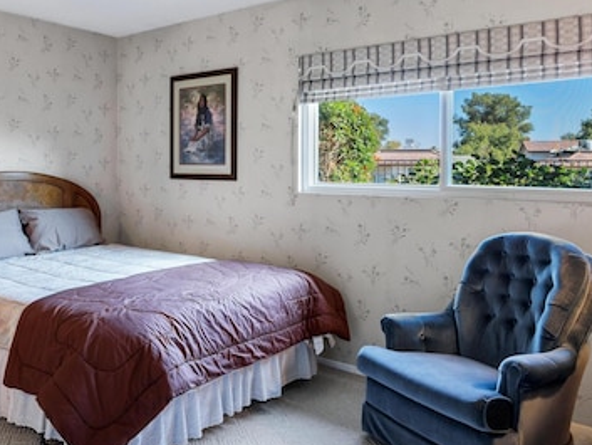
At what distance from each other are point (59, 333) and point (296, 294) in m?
1.38

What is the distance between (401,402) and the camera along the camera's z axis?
8.47 feet

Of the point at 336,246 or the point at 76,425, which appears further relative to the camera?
the point at 336,246

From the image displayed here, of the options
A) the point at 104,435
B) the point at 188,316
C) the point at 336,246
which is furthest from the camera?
the point at 336,246

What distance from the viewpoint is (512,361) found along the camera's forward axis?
2271 mm

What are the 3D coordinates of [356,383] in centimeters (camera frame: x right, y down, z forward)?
(34, 97, 356)

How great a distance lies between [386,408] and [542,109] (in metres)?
1.78

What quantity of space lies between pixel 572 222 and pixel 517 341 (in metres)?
0.71

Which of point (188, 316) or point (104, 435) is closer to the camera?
point (104, 435)

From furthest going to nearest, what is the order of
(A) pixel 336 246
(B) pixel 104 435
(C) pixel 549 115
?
(A) pixel 336 246, (C) pixel 549 115, (B) pixel 104 435

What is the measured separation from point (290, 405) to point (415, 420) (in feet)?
2.88

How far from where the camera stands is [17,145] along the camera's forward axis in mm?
3979

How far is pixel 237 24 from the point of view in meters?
4.01

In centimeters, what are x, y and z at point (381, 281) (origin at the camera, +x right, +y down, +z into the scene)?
(50, 35, 356)

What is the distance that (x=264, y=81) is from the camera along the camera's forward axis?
3.93m

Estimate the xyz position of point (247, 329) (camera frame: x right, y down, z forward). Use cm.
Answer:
(-26, 54, 285)

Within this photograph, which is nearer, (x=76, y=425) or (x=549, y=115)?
(x=76, y=425)

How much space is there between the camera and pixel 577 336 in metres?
2.47

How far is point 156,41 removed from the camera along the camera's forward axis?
4466mm

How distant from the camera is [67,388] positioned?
223 centimetres

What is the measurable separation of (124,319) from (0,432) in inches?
38.3

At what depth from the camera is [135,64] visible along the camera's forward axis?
4624mm

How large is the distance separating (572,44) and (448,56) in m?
0.60
